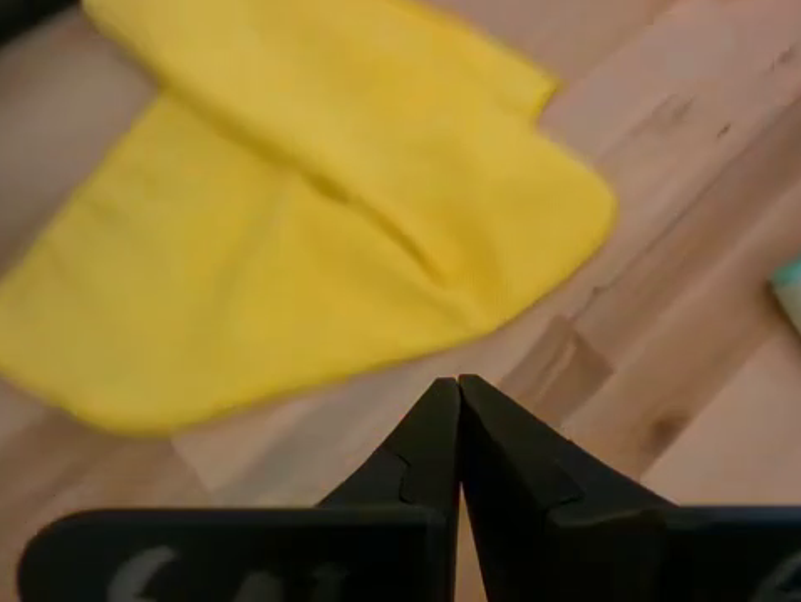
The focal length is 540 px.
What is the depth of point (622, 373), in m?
0.28
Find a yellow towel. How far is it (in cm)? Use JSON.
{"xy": [297, 233], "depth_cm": 27.4}
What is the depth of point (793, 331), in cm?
28.7
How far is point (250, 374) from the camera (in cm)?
25.8
